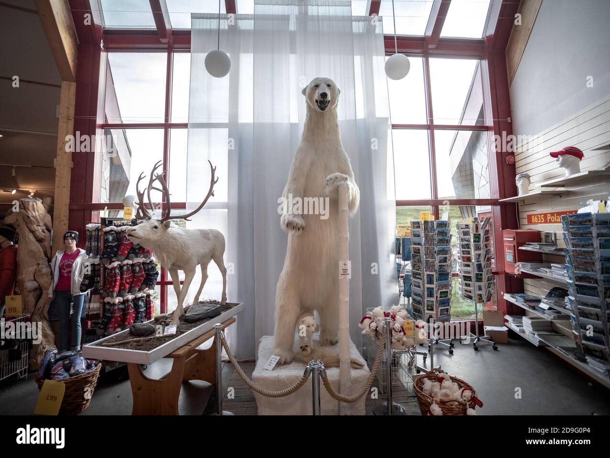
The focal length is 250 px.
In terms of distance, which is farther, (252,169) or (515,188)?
(515,188)

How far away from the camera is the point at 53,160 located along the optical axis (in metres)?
3.46

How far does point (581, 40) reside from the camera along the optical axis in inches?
90.6

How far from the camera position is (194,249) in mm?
2163

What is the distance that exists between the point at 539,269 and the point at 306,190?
2.89 metres

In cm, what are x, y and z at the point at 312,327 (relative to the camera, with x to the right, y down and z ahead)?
(6, 77, 194)

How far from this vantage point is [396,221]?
11.4ft

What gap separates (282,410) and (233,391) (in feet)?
2.26

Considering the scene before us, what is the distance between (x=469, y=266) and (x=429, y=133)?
6.81ft

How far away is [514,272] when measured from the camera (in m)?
3.24

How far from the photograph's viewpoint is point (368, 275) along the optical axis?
3.04 m

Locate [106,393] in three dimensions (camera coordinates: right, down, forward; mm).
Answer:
(-1897, 1569, 2355)

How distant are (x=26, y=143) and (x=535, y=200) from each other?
23.0 feet

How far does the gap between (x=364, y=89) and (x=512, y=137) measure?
2.42 metres

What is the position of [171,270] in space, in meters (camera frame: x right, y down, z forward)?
(-1.15, 0.36, 2.12)

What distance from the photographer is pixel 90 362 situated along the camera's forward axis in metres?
2.25

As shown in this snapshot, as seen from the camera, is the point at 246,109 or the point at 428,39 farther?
the point at 428,39

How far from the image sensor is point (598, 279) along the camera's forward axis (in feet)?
5.50

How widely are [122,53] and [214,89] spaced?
198 centimetres

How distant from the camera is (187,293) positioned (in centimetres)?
288

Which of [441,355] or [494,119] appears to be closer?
[441,355]
